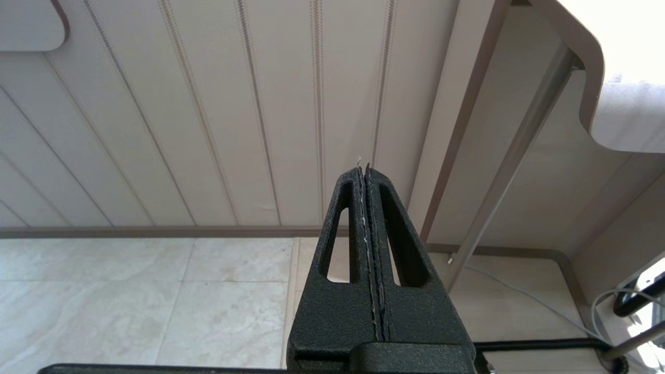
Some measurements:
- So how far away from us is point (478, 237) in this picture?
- about 473 mm
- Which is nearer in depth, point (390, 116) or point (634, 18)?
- point (634, 18)
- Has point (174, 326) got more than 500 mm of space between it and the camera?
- yes
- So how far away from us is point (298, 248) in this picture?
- about 1002 mm
